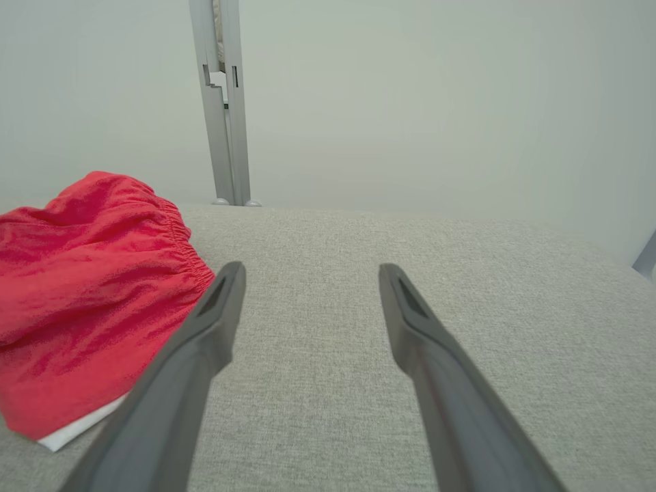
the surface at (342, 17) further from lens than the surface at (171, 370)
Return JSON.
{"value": true}
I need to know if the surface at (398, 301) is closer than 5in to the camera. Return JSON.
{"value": true}
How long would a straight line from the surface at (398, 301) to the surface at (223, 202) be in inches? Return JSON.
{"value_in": 26.8}
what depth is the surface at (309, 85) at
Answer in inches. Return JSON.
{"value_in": 24.0}
